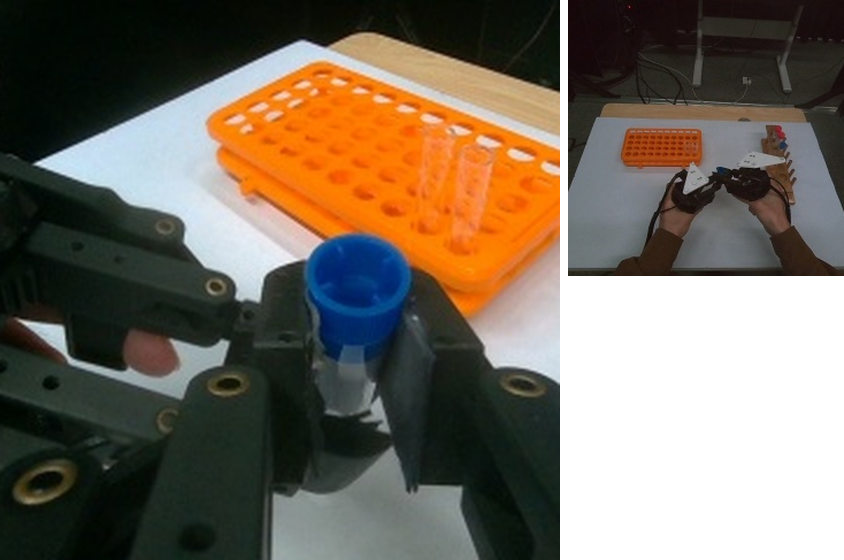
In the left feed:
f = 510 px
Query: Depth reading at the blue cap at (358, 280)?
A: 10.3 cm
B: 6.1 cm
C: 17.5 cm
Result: A: 10.3 cm
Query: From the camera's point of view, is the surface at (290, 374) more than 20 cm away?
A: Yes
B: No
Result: B: No
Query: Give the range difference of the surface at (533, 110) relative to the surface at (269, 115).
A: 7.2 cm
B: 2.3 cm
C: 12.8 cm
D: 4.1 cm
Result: A: 7.2 cm
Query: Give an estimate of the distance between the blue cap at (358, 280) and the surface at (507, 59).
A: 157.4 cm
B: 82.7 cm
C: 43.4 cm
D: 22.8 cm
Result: A: 157.4 cm
